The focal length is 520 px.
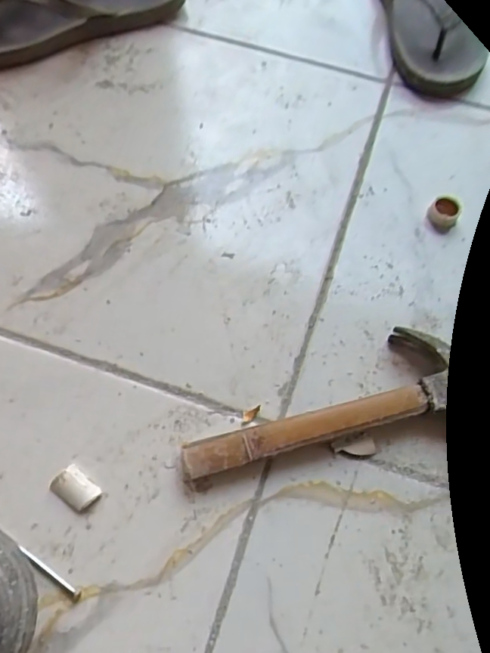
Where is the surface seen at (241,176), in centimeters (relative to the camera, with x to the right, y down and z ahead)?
(-0.3, -14.1, 48.7)

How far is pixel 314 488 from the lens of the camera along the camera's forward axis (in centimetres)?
36.8

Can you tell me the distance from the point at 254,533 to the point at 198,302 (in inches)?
7.27

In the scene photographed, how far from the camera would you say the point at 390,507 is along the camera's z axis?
363mm

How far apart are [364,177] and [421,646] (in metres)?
0.377

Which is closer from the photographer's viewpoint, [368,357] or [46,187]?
[368,357]

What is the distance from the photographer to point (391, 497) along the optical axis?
367 millimetres

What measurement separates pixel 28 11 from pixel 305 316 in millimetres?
422

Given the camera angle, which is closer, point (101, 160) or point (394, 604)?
point (394, 604)

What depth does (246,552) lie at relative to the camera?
0.347 m

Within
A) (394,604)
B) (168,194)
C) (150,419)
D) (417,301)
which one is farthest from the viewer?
(168,194)

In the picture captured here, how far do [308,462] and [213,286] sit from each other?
163 millimetres

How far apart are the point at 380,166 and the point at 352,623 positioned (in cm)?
38.6

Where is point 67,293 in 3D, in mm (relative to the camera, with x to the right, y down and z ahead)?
(-148, -27, 432)

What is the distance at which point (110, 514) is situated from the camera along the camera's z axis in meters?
0.356

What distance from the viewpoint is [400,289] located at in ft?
1.441

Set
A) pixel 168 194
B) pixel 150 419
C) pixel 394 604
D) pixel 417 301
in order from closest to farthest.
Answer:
pixel 394 604 → pixel 150 419 → pixel 417 301 → pixel 168 194

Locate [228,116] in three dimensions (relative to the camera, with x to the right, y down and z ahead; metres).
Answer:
(-0.016, -0.209, 0.517)

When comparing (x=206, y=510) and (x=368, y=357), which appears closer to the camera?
(x=206, y=510)

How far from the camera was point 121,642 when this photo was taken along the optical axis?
1.057ft

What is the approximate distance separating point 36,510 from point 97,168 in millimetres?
306

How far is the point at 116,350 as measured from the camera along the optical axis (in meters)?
0.411

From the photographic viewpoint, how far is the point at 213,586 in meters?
0.339
